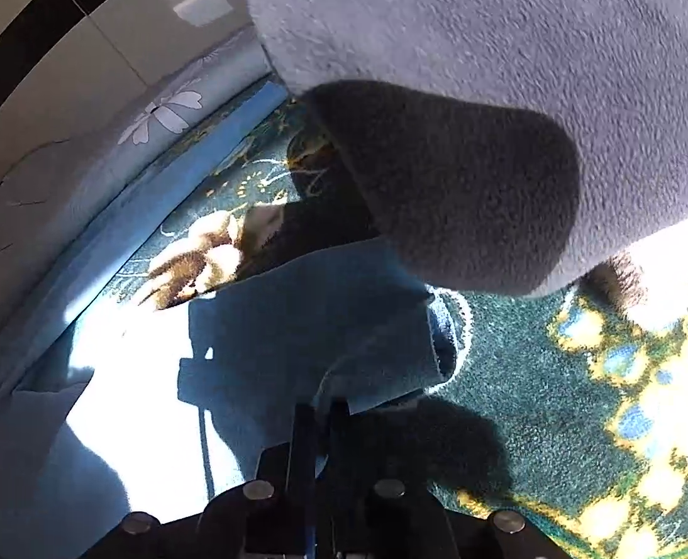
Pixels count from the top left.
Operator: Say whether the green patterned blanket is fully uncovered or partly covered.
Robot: It is partly covered by other fabric.
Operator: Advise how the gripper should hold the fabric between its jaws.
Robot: Pinch firmly and lift slowly.
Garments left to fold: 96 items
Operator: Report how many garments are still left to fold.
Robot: 96 items
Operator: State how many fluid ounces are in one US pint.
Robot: There are 16 US fluid ounces in one US pint.
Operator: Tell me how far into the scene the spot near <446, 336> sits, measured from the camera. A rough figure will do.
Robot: ~6 inches
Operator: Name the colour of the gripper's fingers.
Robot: The gripper's fingers are black.
